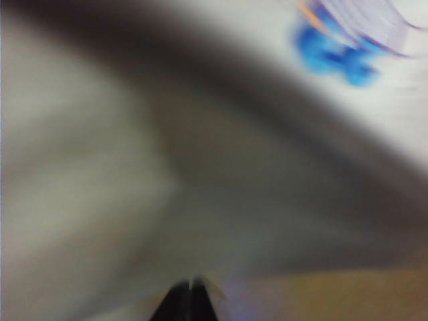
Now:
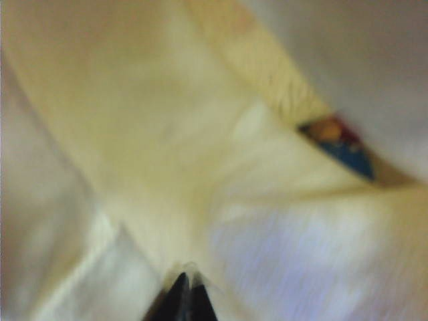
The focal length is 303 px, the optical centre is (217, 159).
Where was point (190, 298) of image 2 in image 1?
on the gripper
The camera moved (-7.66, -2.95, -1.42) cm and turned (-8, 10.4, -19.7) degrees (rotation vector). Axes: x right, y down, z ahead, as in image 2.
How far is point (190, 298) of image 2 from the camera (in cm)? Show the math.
In image 1: it moves with the camera, so can't triangulate
Depth by eye: about 8.2 cm
